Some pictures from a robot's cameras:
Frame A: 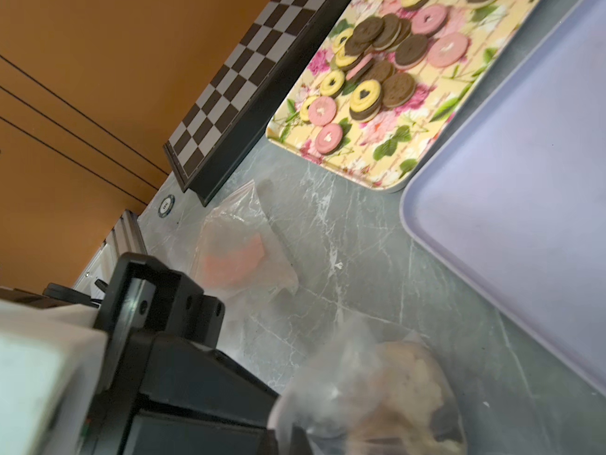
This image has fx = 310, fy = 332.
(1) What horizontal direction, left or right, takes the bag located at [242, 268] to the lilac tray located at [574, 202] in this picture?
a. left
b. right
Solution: b
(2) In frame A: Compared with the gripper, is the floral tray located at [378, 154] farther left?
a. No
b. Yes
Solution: a
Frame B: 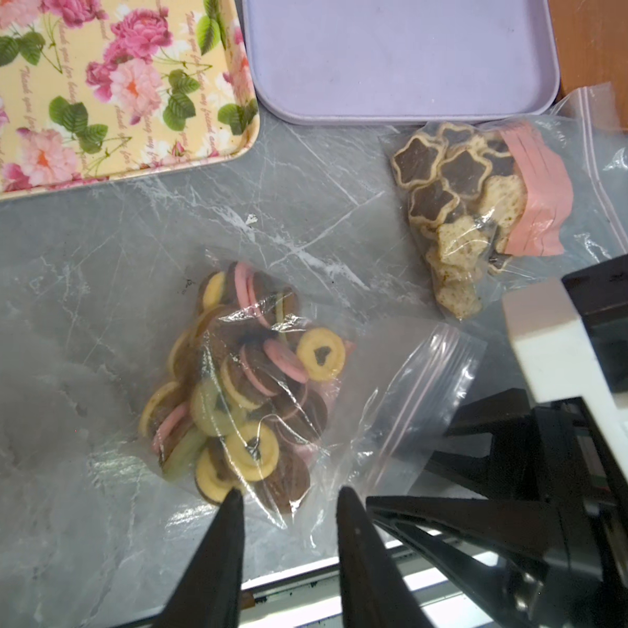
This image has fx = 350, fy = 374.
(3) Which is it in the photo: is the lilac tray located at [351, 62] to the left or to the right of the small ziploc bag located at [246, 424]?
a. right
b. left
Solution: a
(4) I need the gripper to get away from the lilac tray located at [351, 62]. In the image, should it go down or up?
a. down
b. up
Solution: a
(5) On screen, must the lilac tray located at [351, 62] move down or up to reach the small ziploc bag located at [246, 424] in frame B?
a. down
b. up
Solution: a
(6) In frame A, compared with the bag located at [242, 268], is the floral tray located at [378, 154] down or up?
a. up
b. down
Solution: a
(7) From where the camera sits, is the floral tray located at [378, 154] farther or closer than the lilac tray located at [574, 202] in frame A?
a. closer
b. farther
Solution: b
